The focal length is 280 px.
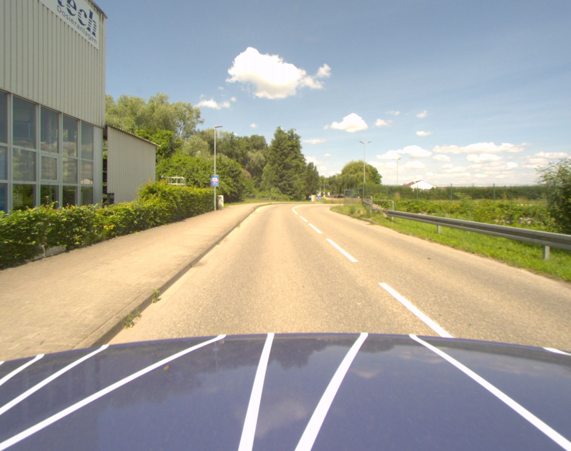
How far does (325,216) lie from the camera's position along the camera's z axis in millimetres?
20117

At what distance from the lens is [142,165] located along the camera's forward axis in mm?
15026

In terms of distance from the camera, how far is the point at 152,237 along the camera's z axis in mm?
9061

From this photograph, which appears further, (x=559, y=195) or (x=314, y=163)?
(x=314, y=163)

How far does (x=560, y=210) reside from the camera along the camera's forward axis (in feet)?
24.2

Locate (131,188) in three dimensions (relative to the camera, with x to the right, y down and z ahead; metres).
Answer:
(-8.13, -1.95, 13.95)

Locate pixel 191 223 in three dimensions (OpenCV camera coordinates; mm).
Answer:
(-4590, -125, 13188)

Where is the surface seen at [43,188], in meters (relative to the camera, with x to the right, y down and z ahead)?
(-8.01, -1.23, 8.62)

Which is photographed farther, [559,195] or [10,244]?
[559,195]

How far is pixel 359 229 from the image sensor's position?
13.1 m

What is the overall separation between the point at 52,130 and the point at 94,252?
20.6 feet

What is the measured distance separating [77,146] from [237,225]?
283 inches

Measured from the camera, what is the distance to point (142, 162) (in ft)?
49.1

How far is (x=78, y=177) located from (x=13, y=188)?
2.67 metres

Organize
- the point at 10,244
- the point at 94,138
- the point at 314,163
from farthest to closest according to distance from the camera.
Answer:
the point at 314,163 → the point at 94,138 → the point at 10,244

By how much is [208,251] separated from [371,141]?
4351 centimetres

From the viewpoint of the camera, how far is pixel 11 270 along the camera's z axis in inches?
188

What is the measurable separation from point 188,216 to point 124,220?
255 inches

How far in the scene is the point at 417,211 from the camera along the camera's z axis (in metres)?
24.7

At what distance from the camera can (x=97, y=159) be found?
11245 millimetres

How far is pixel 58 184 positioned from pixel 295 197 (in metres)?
49.4

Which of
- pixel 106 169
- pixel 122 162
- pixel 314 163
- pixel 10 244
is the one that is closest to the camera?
pixel 10 244

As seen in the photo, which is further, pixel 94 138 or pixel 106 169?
pixel 106 169
